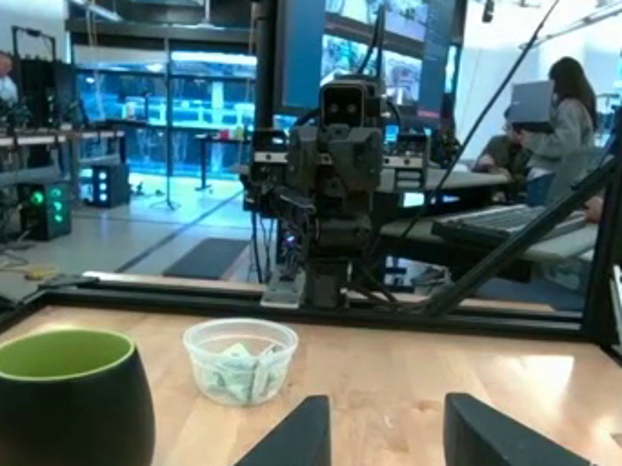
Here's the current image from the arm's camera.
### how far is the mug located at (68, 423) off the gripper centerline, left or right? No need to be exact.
left: 155 mm

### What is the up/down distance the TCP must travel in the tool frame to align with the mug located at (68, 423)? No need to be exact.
down: 115 mm

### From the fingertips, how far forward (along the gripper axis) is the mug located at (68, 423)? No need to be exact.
187 mm

